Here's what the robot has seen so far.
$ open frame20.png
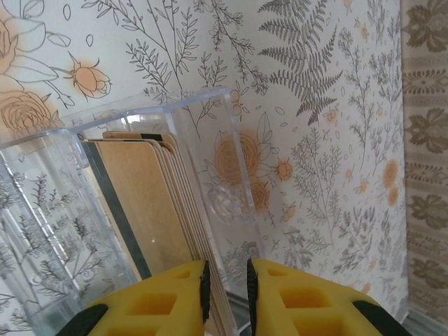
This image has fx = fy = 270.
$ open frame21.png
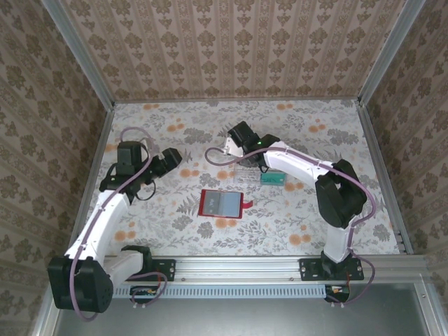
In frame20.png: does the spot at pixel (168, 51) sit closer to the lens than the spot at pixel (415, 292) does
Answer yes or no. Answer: Yes.
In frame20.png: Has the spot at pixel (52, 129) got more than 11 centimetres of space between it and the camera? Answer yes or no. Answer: Yes.
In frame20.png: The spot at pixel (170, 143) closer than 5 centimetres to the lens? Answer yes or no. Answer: No.
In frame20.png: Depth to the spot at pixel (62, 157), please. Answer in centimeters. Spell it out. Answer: Fifteen centimetres.
